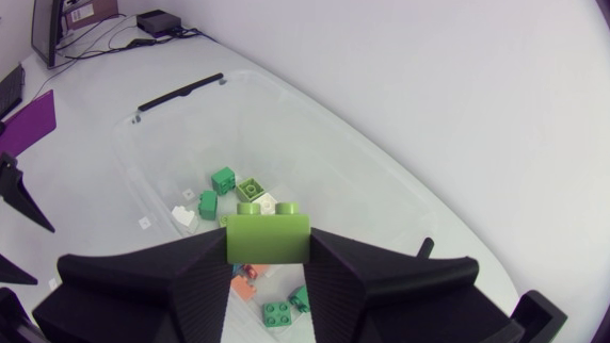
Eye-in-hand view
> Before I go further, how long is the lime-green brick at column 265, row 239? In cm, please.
3.2 cm.
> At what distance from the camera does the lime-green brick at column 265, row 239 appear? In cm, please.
I'd say 9.1 cm.
